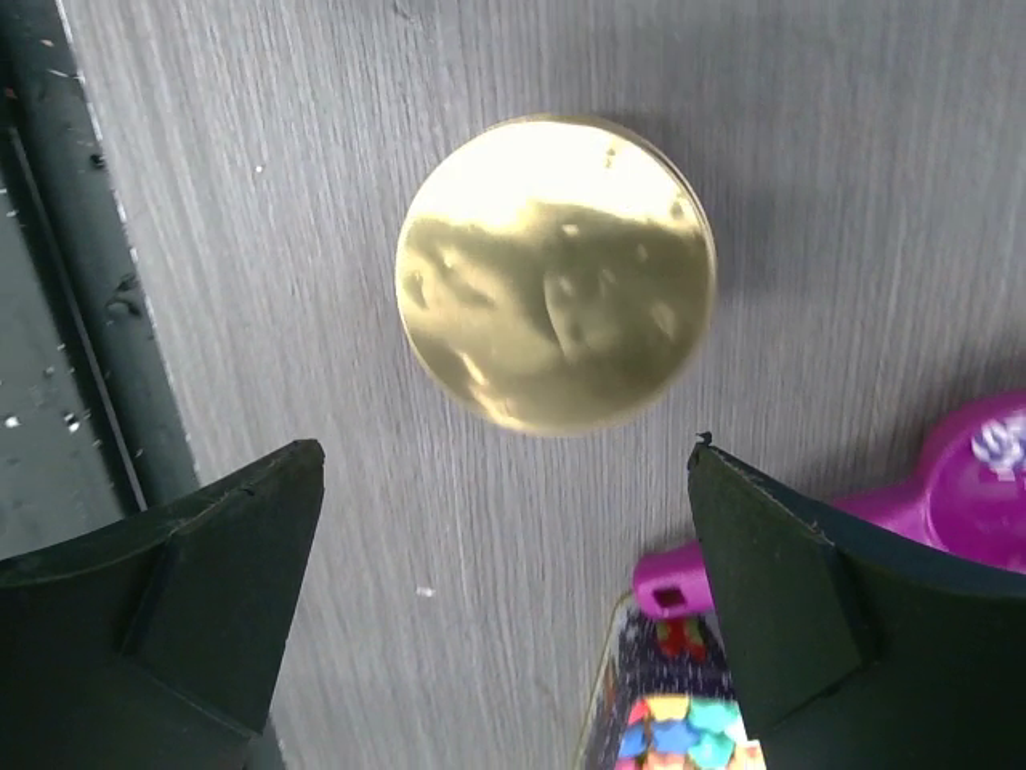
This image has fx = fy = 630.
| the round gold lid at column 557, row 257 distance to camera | 15 centimeters |
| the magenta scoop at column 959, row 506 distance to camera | 22 centimeters |
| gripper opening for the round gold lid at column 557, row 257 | 8 centimeters |
